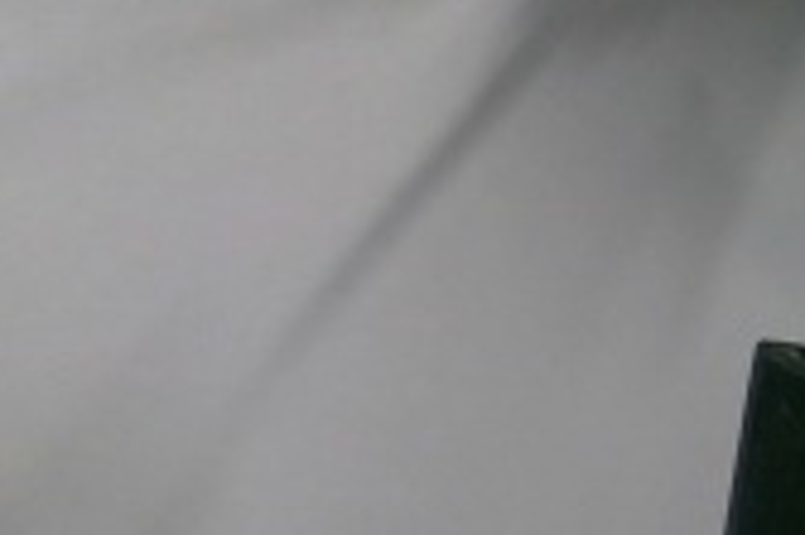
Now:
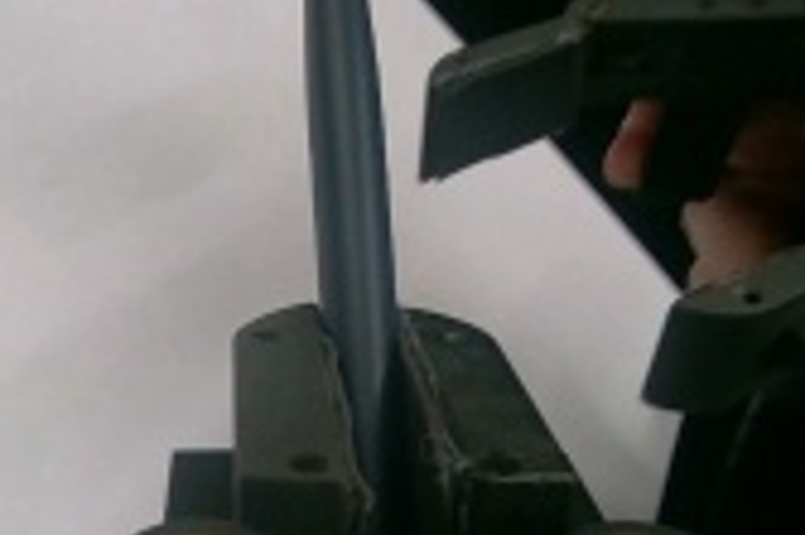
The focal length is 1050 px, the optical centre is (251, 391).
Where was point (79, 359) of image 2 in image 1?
[353, 34]
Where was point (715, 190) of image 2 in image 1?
out of view
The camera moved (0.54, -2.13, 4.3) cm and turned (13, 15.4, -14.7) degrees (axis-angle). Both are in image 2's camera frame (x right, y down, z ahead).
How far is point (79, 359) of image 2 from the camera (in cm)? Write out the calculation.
Match in image 1: (353, 34)
Lens distortion: small
Without the rotation = (353, 34) rotated by (-13, -15.4, 14.7) degrees = (127, 283)
Shift in y = 283 - 359 = -76 px
Pixels from centre = 283 - 391 = -108 px
Depth = (focal length · move down - pixels from centre · move ahead) / shift = (1050 · (-2.13) - (-108) · 4.3) / (-76) = (-2236.5 - (-464.4)) / (-76) = -1772.1 / (-76) = 23.3 cm
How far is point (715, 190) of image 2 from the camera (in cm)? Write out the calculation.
Match in image 1: out of view, so can't triangulate
Depth by eye ≈ 25.2 cm
